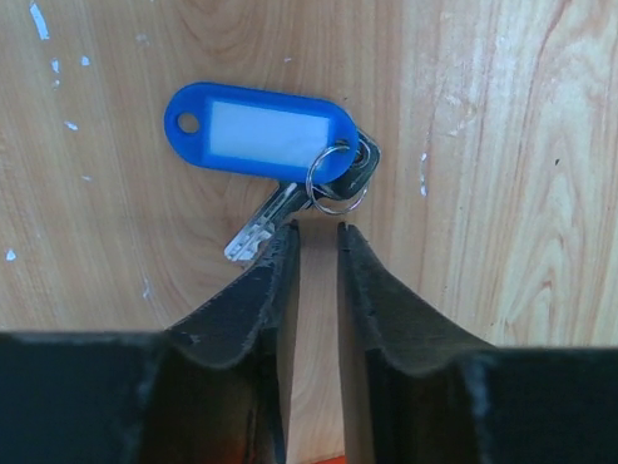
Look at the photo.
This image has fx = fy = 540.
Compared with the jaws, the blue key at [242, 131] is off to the left.
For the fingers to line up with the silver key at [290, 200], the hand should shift 0.8 centimetres left.
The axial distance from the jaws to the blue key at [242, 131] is 1.0 centimetres.
